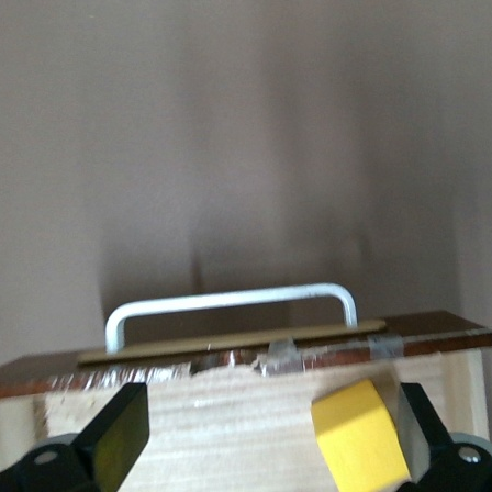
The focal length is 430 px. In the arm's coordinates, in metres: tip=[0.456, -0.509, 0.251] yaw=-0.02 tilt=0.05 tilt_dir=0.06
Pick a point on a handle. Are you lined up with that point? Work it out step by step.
Handle: at (269, 294)
Where the gripper would land: (277, 294)
Offset right in the picture ≈ -0.006 m
Offset up in the picture ≈ -0.001 m
Picture right, in the arm's axes = (cos(yaw), sin(yaw)) = (cos(-0.02), sin(-0.02)) = (1.000, -0.020)
Picture up, in the arm's axes = (-sin(yaw), cos(yaw)) = (0.020, 1.000)
Move = offset right · picture right + offset up · picture up = -0.006 · (1.000, -0.020) + (-0.001) · (0.020, 1.000) = (-0.006, -0.001) m
New position = tip + move = (0.456, -0.509) + (-0.006, -0.001) = (0.450, -0.510) m
Distance to move = √((-0.006)² + (-0.001)²) = 0.006 m
Lined up (within 0.02 m)? 0.006 < 0.02, so yes
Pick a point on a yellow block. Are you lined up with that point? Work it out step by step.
Yellow block: at (355, 431)
Where the gripper would land: (277, 294)
Offset right in the picture ≈ 0.050 m
Offset up in the picture ≈ -0.077 m
Picture right, in the arm's axes = (cos(yaw), sin(yaw)) = (cos(-0.02), sin(-0.02)) = (1.000, -0.020)
Picture up, in the arm's axes = (-sin(yaw), cos(yaw)) = (0.020, 1.000)
Move = offset right · picture right + offset up · picture up = 0.050 · (1.000, -0.020) + (-0.077) · (0.020, 1.000) = (0.048, -0.078) m
New position = tip + move = (0.456, -0.509) + (0.048, -0.078) = (0.504, -0.587) m
Distance to move = √(0.048² + (-0.078)²) = 0.092 m
Lined up (within 0.02 m)? 0.092 ≥ 0.02, so no
